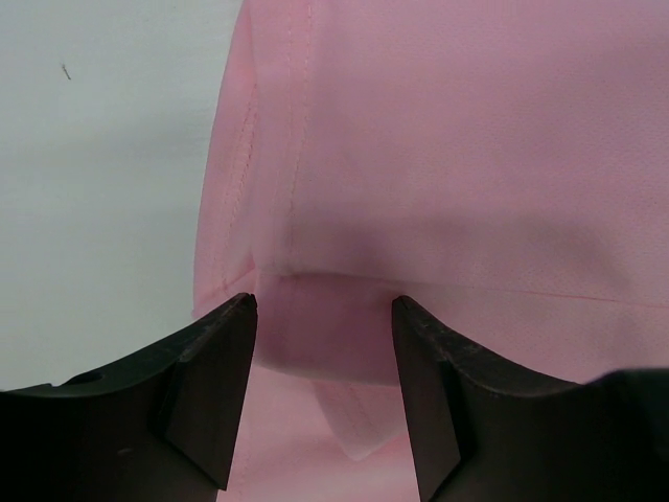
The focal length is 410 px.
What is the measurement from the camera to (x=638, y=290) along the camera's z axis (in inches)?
5.30

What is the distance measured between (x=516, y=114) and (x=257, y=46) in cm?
9.3

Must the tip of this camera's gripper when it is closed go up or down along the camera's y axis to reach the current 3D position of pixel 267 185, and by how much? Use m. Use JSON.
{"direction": "up", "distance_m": 0.043}

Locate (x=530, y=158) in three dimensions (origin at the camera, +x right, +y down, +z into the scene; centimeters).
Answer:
(6.4, -3.2, 13.4)

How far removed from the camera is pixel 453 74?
0.135 meters

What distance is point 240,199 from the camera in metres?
0.165

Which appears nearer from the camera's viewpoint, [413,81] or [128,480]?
[128,480]

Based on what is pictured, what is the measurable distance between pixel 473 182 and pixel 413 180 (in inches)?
0.79

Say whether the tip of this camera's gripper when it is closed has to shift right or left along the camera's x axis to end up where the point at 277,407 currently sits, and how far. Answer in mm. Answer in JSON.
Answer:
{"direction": "left", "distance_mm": 22}

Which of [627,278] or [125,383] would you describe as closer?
[125,383]

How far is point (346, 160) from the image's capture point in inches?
5.78

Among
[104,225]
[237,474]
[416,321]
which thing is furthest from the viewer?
[237,474]

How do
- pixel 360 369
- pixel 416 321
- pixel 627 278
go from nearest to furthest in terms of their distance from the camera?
1. pixel 416 321
2. pixel 627 278
3. pixel 360 369

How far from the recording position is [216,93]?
155mm

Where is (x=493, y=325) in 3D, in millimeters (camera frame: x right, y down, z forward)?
(57, 25, 147)

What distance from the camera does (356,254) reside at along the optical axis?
152 mm

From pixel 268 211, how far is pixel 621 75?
0.408 feet

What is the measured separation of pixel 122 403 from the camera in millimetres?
60

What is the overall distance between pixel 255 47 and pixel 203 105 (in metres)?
0.030

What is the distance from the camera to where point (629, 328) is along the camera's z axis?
13.8 centimetres

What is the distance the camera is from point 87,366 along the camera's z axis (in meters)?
0.206

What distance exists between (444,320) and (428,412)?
0.064 metres

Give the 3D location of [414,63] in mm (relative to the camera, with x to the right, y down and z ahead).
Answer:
(26, -65, 136)

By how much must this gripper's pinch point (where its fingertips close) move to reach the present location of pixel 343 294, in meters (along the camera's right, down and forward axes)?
(0.008, -0.002, 0.006)

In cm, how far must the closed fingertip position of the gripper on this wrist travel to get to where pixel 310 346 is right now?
2.4

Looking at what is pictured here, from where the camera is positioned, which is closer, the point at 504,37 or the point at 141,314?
the point at 504,37

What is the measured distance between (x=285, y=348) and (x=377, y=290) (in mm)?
45
